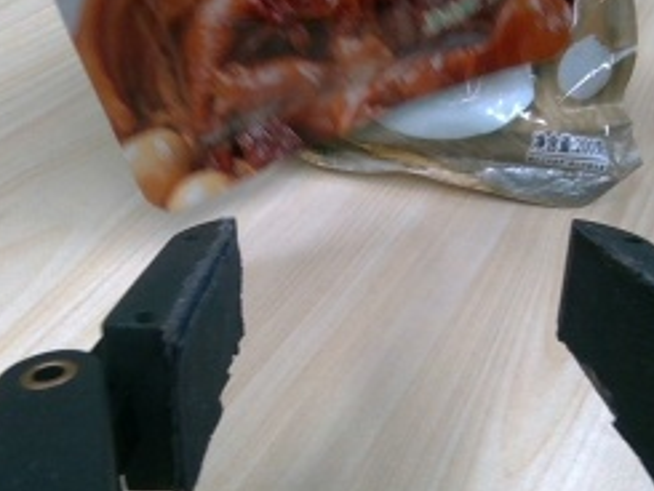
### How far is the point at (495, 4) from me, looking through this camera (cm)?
Around 20.2 cm

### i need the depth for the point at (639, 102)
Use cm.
Around 28.3 cm

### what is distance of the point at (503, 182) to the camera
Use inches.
Around 9.2 in

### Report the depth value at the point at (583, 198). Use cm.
Around 23.4 cm

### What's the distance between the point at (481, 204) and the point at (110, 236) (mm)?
Around 143 mm

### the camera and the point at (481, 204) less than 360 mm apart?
Yes

